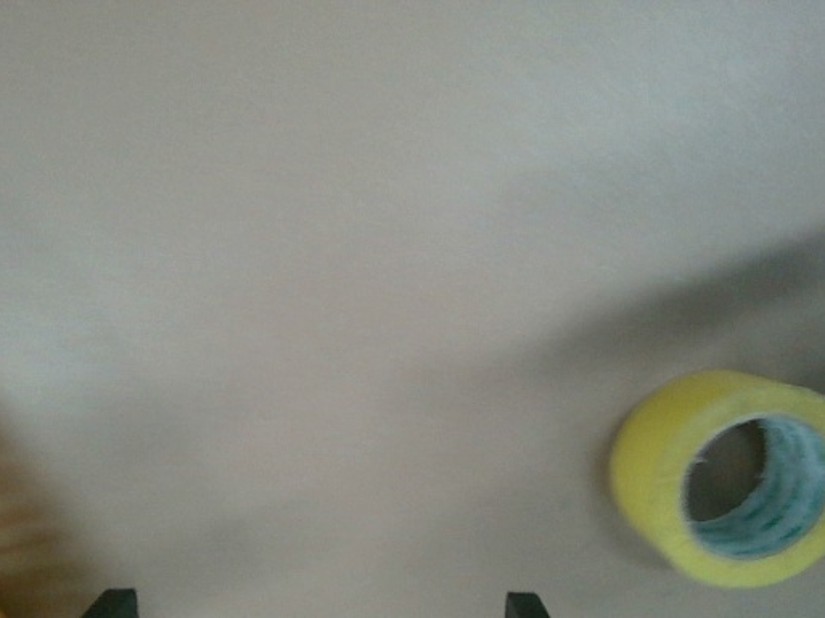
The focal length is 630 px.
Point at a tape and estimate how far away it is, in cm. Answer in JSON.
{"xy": [796, 514], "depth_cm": 32.9}
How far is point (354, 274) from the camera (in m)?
0.338
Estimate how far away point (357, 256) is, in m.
0.337
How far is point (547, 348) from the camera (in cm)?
34.7
